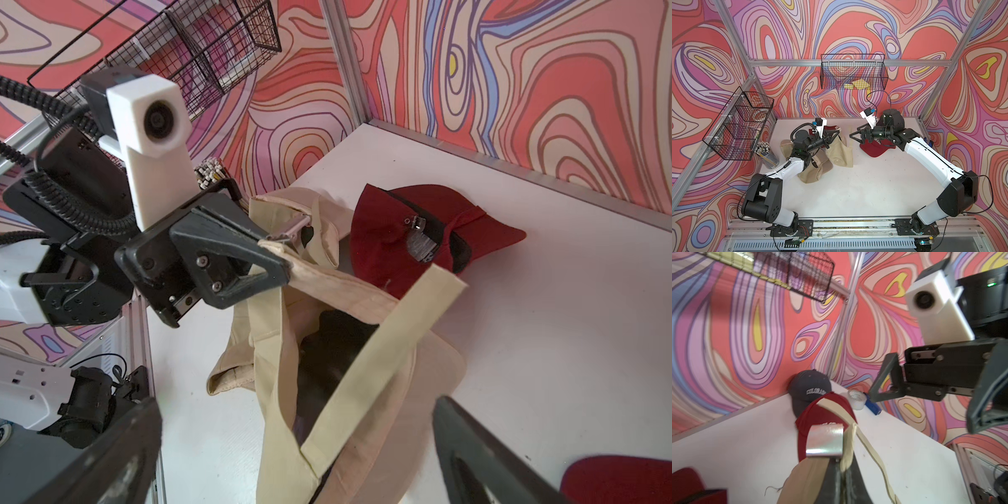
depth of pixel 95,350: 60.5 cm
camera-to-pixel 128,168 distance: 15.0 cm
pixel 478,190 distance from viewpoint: 51.0 cm
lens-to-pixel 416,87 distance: 59.9 cm
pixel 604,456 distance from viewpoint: 28.6 cm
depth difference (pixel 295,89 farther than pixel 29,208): 49.3 cm
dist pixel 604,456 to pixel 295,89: 72.2 cm
